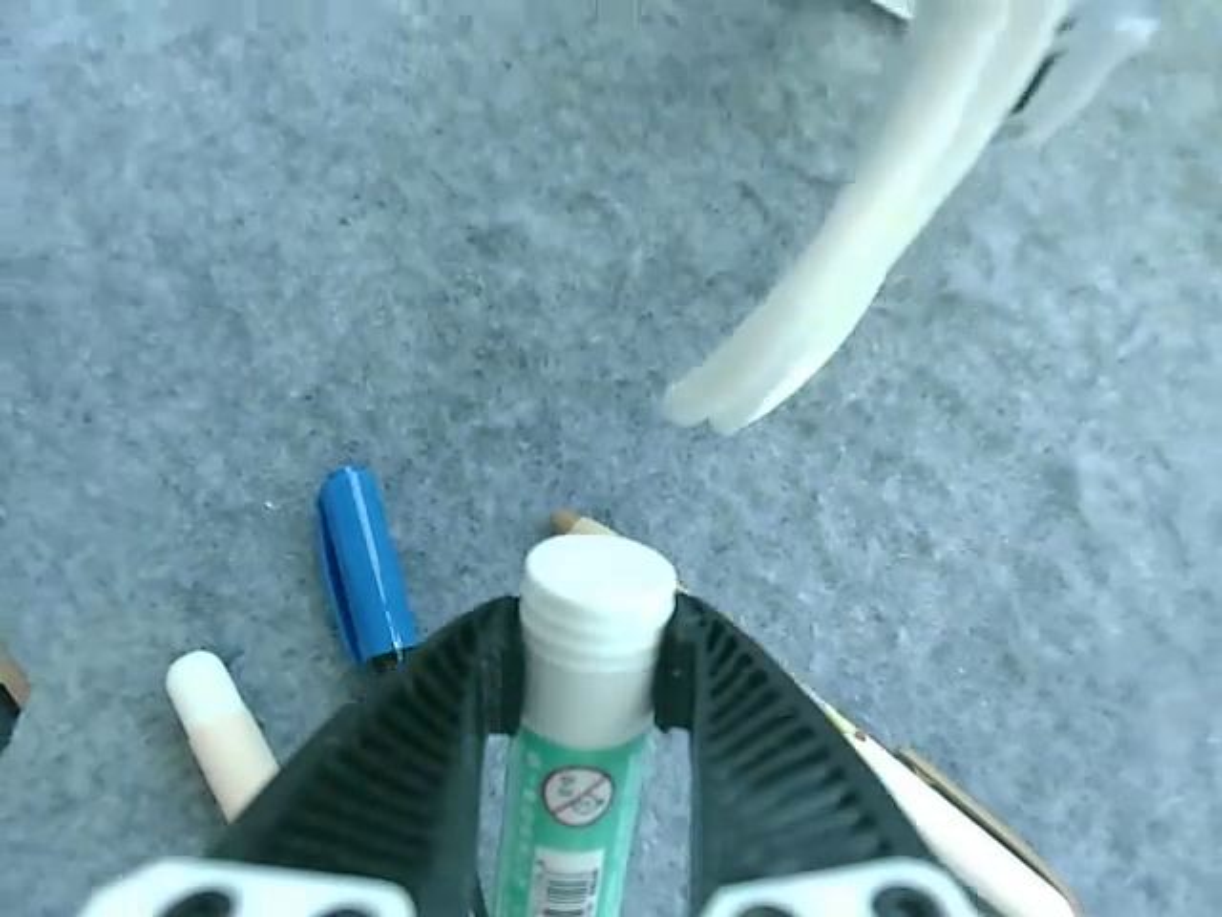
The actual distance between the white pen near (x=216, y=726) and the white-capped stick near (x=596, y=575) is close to 4 inches.
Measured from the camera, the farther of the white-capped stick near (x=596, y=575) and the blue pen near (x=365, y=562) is the blue pen.
